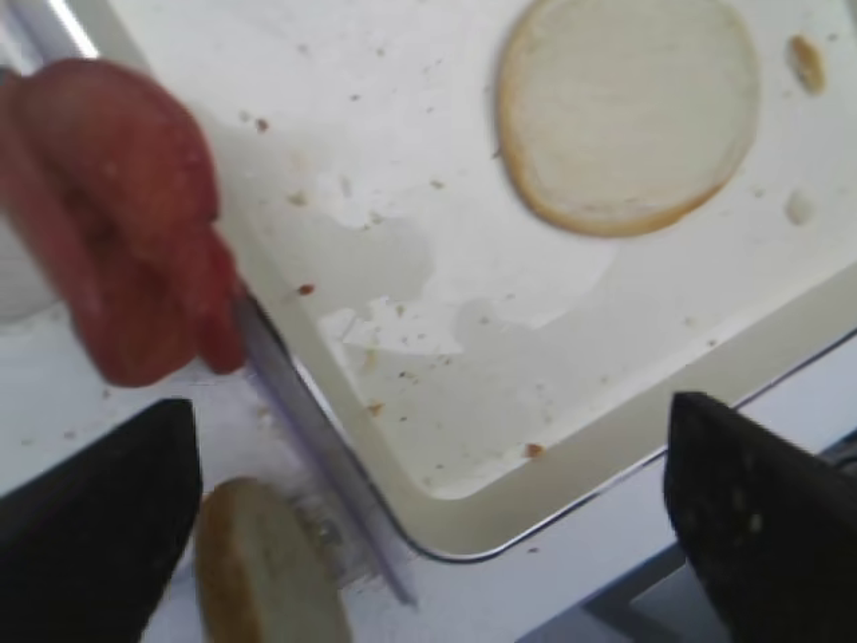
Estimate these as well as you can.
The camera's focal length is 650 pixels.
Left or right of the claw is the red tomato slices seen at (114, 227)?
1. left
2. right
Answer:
1
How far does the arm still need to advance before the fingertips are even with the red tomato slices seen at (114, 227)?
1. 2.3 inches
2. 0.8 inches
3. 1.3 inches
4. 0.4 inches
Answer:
1
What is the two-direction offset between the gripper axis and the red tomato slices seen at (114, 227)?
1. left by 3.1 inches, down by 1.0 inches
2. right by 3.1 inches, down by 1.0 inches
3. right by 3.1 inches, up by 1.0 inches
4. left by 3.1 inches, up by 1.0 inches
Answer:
4
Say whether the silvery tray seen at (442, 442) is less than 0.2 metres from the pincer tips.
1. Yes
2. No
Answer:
1
